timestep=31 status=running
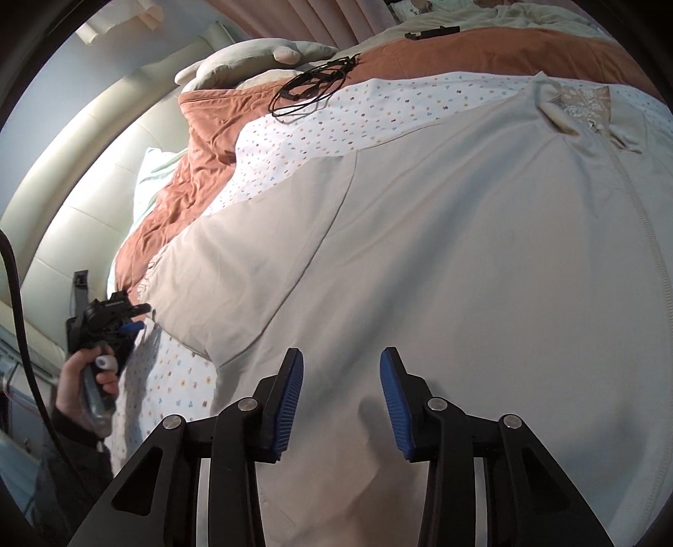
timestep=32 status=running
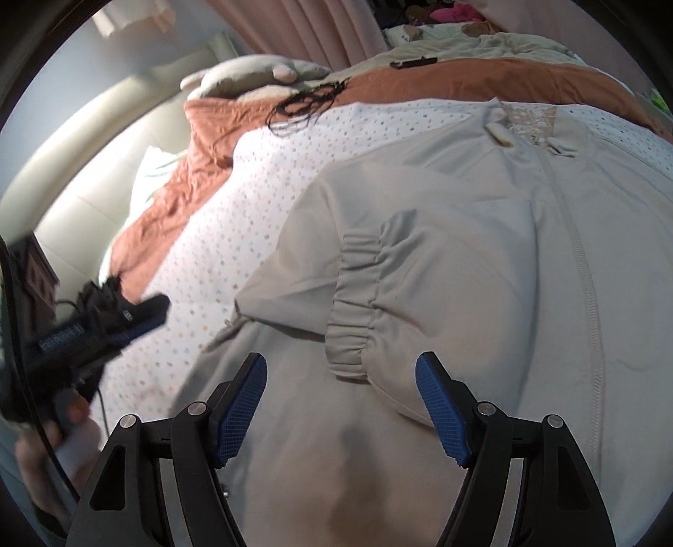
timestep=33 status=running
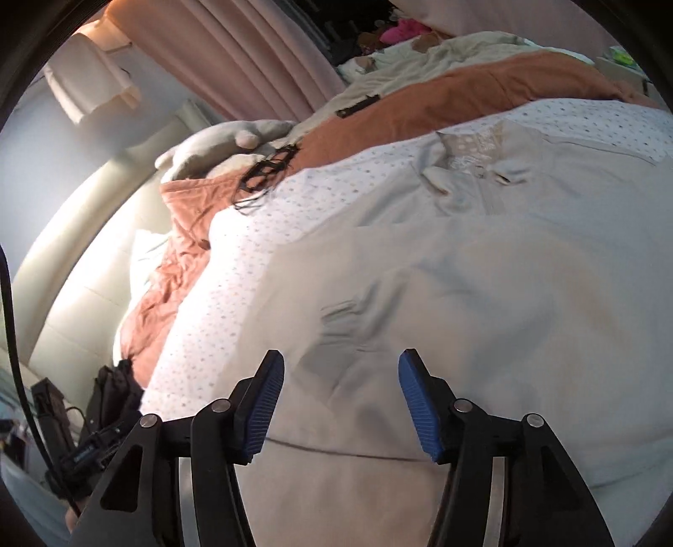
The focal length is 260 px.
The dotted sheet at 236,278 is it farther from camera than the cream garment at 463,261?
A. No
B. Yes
B
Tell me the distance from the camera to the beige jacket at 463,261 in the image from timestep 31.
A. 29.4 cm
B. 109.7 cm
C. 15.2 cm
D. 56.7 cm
C
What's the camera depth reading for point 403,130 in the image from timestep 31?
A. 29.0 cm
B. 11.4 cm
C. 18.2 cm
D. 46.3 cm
A
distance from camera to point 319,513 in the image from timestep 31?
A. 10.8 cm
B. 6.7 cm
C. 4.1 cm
A
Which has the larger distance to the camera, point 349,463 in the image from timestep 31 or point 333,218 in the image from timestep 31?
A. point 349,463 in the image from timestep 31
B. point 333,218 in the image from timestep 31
B
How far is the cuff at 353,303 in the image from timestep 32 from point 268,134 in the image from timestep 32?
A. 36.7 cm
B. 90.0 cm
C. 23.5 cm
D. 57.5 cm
D
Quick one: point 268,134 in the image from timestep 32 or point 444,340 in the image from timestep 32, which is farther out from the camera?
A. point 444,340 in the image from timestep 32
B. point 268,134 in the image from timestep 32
B
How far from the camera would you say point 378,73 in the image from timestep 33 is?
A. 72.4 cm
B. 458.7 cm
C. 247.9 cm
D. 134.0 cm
A
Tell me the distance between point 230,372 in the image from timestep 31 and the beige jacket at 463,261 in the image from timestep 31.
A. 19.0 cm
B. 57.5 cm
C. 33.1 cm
A
